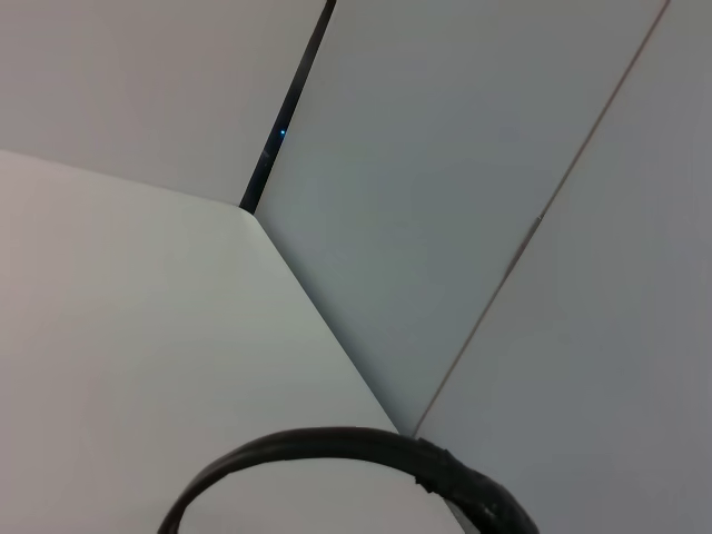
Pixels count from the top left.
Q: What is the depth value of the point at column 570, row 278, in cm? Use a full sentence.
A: In this image, the depth of the point at column 570, row 278 is roughly 43.7 cm.
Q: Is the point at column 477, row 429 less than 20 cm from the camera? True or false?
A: False.
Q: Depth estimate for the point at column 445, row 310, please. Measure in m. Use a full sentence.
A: From the lens, the point at column 445, row 310 is about 0.526 m away.
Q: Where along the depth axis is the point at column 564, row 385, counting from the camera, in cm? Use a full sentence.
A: In camera coordinates, the point at column 564, row 385 has a depth of 43.0 cm.
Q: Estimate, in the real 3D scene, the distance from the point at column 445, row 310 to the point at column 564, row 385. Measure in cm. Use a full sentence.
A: The direct distance between the point at column 445, row 310 and the point at column 564, row 385 works out to 12.3 cm.
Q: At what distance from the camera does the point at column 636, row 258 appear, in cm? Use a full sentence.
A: From the lens, the point at column 636, row 258 is about 40.1 cm away.
